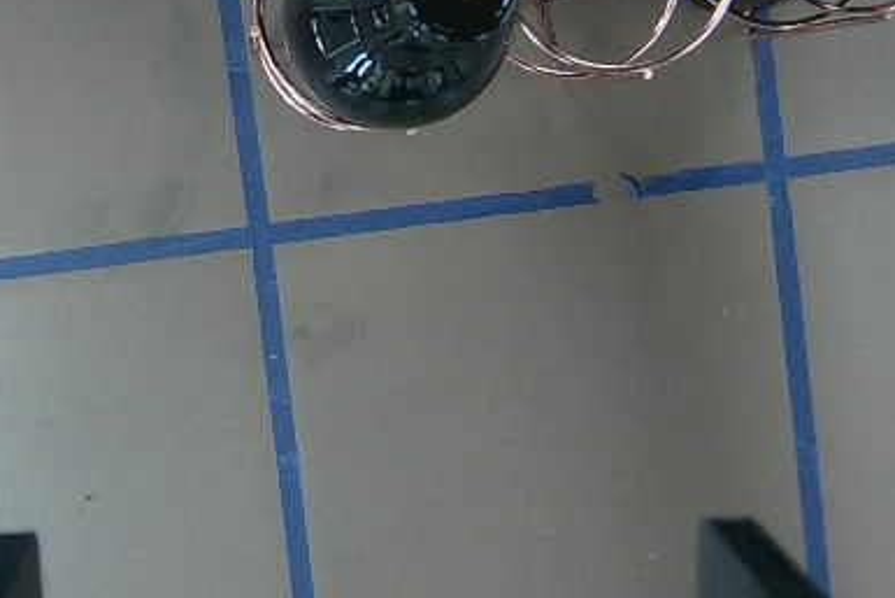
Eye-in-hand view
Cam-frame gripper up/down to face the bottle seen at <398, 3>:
Up.
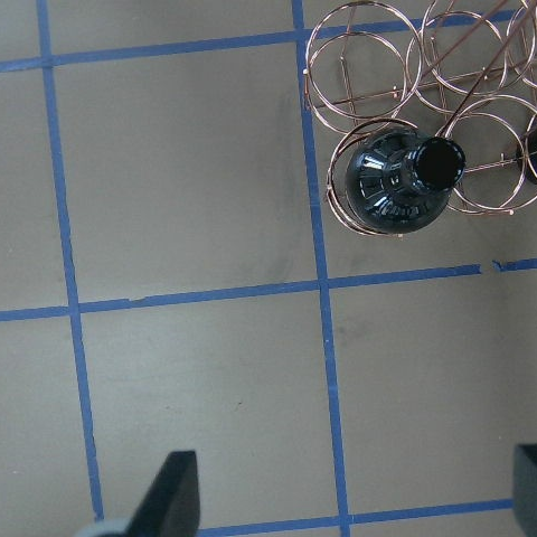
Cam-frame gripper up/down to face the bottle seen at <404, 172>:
Up.
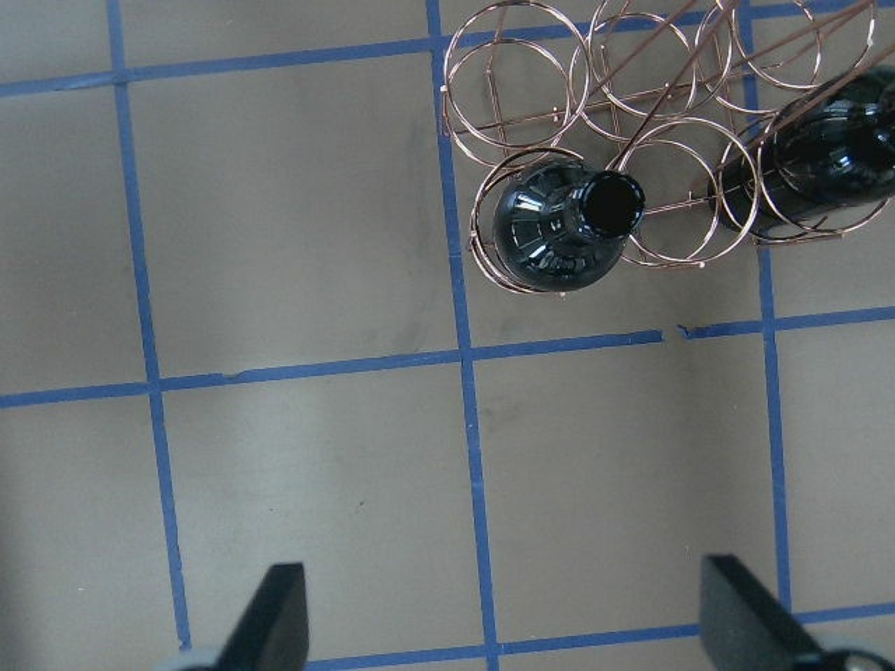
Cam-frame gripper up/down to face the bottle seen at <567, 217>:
Up.
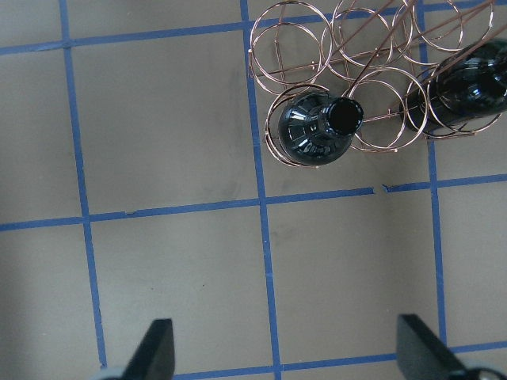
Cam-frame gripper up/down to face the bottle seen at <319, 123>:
Up.
